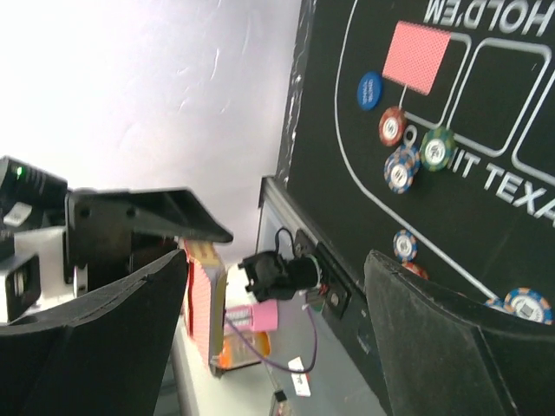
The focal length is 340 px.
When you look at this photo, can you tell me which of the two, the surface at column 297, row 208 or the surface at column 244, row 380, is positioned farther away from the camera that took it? The surface at column 244, row 380
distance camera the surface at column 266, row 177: Approx. 87.1 cm
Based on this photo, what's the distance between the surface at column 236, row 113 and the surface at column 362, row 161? Approx. 35.5 cm
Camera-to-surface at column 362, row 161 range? Approx. 50.8 cm
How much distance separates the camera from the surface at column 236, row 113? Approx. 74.9 cm
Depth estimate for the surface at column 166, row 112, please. Approx. 69.2 cm
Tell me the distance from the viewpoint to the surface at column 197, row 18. Approx. 62.1 cm
